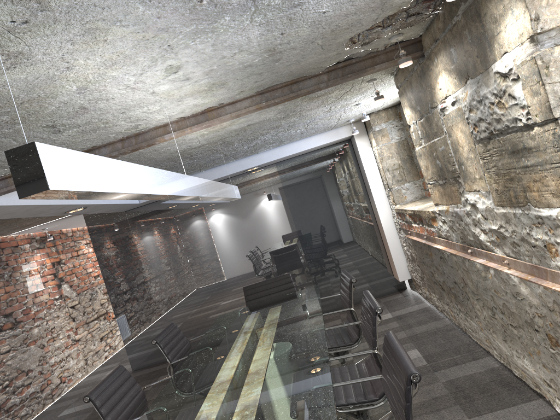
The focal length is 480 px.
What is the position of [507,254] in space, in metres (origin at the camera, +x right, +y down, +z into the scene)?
(1.20, 0.24, 2.57)

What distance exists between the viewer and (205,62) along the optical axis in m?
2.14

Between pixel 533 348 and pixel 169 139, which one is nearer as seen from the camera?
pixel 533 348

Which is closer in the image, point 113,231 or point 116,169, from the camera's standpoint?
point 116,169

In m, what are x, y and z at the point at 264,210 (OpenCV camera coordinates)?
(-0.20, 0.01, 6.19)

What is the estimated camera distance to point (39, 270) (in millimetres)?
4988

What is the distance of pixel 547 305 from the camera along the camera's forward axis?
224 cm

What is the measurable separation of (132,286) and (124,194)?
16.6 feet

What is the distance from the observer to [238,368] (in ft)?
8.29

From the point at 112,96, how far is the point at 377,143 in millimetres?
3684

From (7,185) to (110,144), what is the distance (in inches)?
28.4

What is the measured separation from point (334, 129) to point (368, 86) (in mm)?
1896

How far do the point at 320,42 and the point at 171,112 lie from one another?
0.96m

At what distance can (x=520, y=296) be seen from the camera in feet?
8.41

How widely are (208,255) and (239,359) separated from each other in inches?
143

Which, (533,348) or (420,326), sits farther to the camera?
(420,326)

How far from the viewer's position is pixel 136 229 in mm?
6288

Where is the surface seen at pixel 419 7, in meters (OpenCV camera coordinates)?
(0.68, -0.98, 2.36)

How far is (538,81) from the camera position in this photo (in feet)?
5.61

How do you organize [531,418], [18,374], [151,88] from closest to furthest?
[151,88], [531,418], [18,374]

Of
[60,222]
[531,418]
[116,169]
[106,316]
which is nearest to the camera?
[116,169]

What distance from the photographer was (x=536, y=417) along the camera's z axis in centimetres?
252

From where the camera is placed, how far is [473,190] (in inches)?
108
